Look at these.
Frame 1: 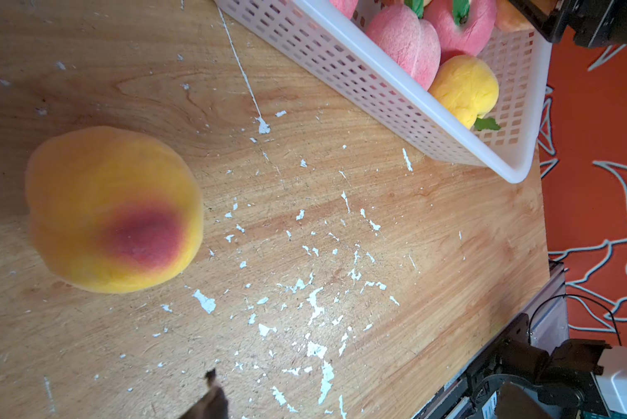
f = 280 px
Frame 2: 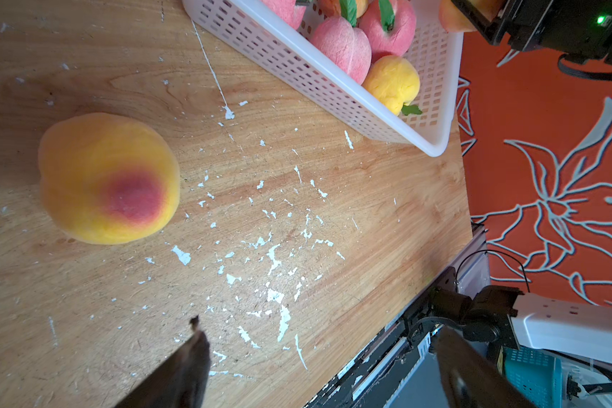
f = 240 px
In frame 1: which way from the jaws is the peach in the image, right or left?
Left
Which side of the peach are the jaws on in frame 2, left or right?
Right
